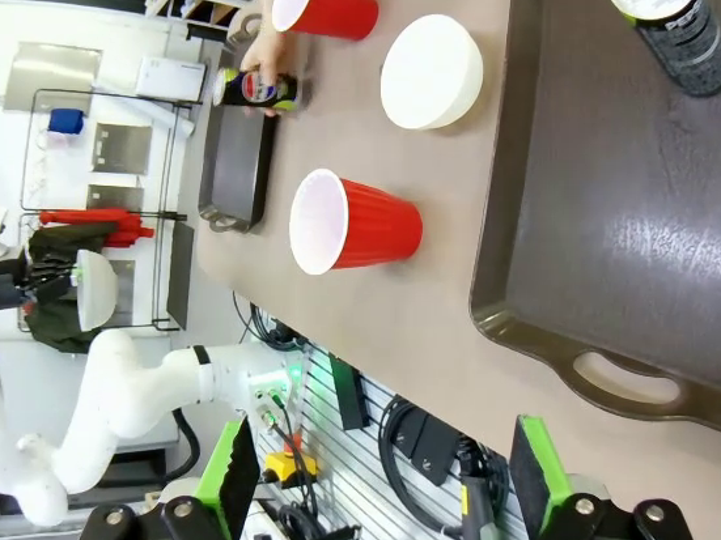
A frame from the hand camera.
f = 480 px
Prompt: Need depth of the point at 93,222 from the camera.
Response: around 3.32 m

Prompt: What's the range from the camera to the point at 351,122?
Response: around 0.58 m

Prompt: Please determine how far apart the point at 435,161 and the point at 17,209 are.
Response: around 3.71 m

Prompt: In this picture, how far from the camera is the point at 448,139?
Response: around 0.45 m

Prompt: What's the range from the camera to the point at 435,161?
Response: around 0.46 m

Prompt: I want to know how far the point at 221,301 is from the camera.
Response: around 3.19 m

Prompt: Say the depth of the point at 152,173.
Response: around 3.56 m

Prompt: what depth is the point at 17,209 at
Response: around 2.97 m

